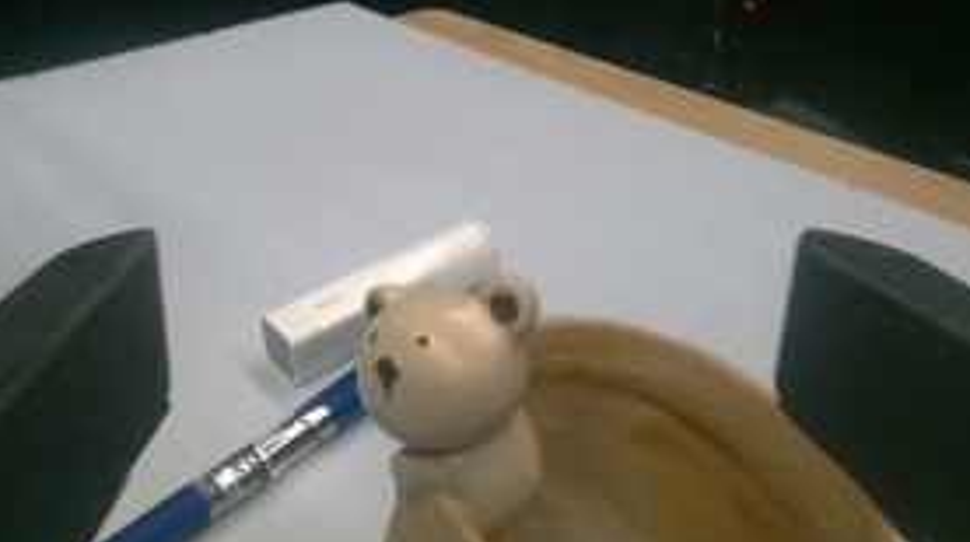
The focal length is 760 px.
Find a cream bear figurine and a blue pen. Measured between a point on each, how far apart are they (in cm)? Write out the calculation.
Cream bear figurine: at (439, 365), depth ≈ 11.0 cm
Blue pen: at (159, 533), depth ≈ 18.9 cm
Offset in the image plane ≈ 8.7 cm
Depth offset = 18.9 - 11.0 = 7.9 cm
Total distance = √(offset in the image plane² + depth offset²) = √(8.7² + 7.9²) = 11.8 cm
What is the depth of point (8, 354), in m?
0.067
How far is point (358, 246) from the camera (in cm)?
31.8
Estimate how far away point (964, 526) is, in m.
0.069
